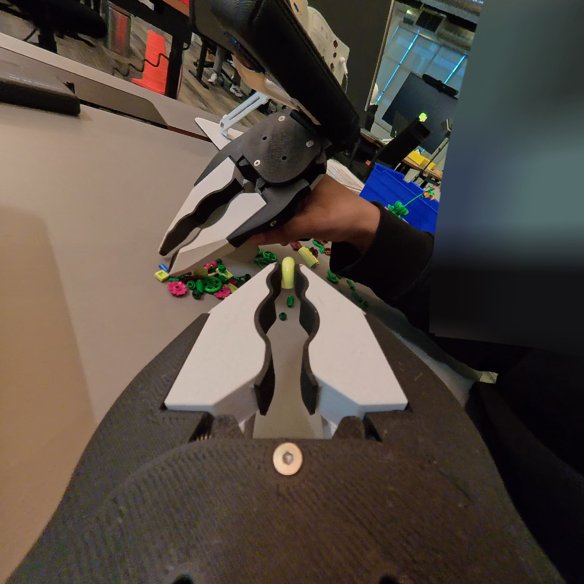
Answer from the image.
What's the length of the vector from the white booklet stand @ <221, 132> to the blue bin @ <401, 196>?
42.8cm
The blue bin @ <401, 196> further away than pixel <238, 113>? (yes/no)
yes
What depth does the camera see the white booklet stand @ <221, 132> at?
50.9cm
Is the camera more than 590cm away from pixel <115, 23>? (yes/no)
no
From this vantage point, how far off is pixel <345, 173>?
85.8cm
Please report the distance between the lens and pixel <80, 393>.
13.4cm
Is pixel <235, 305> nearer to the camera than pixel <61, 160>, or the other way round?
pixel <235, 305>
